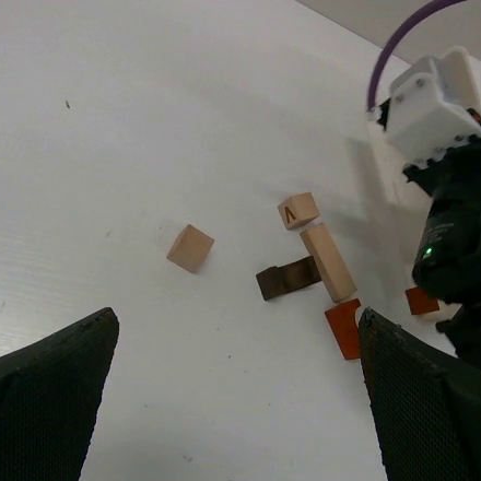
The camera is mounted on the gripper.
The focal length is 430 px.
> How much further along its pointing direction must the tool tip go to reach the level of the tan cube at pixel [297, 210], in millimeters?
The tan cube at pixel [297, 210]: 264 millimeters.
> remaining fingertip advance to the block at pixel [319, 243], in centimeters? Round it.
Roughly 25 centimeters ahead of the tips.
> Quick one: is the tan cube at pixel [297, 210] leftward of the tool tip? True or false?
false
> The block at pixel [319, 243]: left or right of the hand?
Going by the photo, right.
